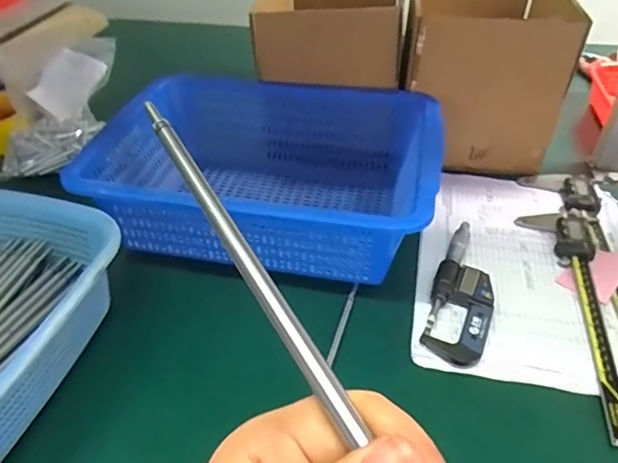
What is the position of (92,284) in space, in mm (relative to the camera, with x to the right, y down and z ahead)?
(-174, 42, 432)

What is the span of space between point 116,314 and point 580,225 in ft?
1.583

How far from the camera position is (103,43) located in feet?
2.491

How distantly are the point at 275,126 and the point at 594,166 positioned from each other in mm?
398

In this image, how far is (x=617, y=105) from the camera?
0.662 m

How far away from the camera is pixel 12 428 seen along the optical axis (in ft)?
1.285

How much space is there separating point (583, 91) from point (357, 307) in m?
0.585

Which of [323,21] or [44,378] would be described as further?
[323,21]

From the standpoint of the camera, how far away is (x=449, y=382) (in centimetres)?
46.6

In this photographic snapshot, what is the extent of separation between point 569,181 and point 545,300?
19.7cm

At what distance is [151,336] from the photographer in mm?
497

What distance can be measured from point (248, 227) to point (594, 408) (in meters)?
0.317

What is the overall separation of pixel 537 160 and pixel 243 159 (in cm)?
35.7

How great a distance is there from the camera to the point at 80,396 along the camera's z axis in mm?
452

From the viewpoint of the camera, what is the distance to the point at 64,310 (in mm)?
403

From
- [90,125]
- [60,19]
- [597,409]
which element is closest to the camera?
[597,409]

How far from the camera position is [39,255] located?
1.672ft

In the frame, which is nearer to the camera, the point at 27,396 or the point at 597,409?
the point at 27,396

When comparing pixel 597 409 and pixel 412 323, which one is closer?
pixel 597 409

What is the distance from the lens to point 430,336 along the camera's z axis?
0.492 m

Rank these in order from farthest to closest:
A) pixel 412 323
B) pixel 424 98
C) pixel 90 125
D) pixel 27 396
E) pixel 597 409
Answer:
pixel 90 125 > pixel 424 98 > pixel 412 323 > pixel 597 409 > pixel 27 396

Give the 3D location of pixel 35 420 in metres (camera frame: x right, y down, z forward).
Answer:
(-0.214, 0.149, 0.420)

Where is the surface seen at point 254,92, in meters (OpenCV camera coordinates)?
(-0.070, -0.178, 0.702)
